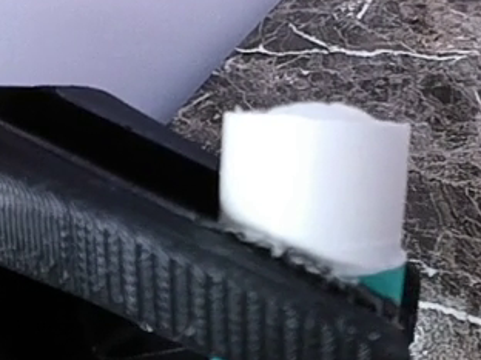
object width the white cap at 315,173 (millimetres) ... 20
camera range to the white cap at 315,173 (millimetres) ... 52
